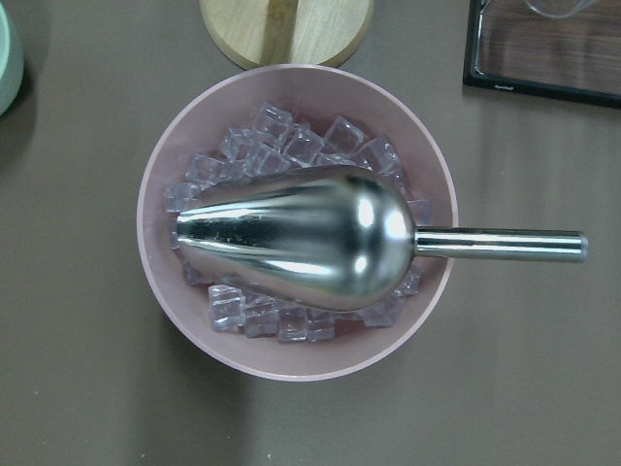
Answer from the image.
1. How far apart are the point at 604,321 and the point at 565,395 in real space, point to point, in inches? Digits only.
2.8
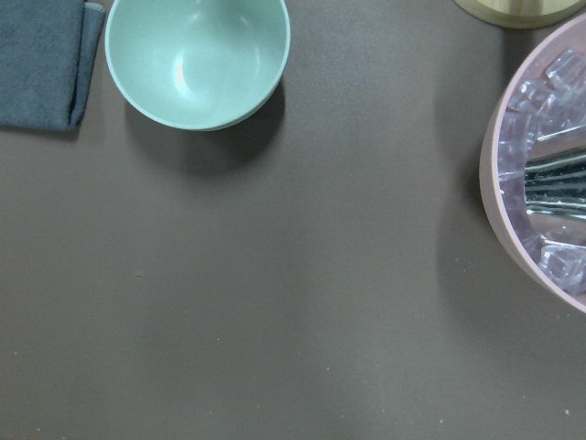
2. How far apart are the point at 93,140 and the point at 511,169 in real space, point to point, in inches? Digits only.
12.8
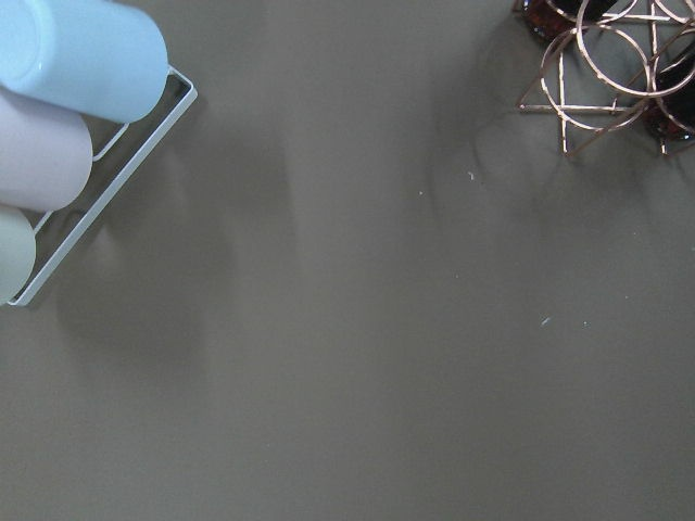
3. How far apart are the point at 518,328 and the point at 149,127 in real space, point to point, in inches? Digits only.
13.9
